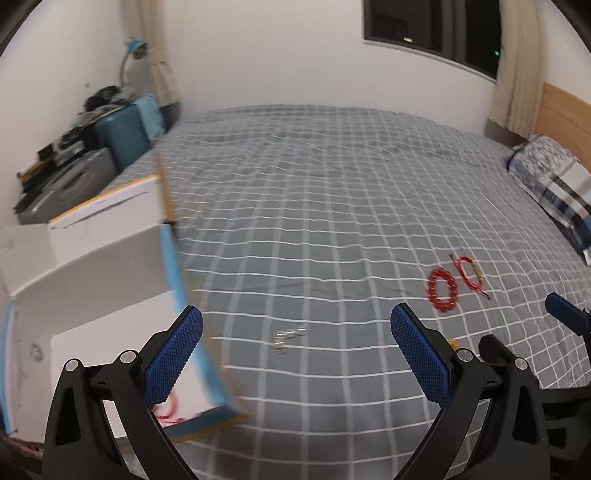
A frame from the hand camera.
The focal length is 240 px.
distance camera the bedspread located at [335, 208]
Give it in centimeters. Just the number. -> 49.3
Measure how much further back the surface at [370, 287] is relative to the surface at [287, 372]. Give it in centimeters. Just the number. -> 8.7
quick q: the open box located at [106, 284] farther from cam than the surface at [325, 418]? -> yes
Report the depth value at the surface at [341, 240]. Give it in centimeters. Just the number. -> 40.6
